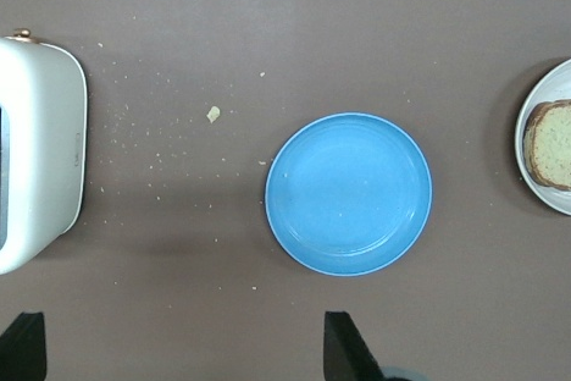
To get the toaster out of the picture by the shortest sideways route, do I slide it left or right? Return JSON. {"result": "left"}
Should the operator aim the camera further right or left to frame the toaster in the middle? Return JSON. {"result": "left"}
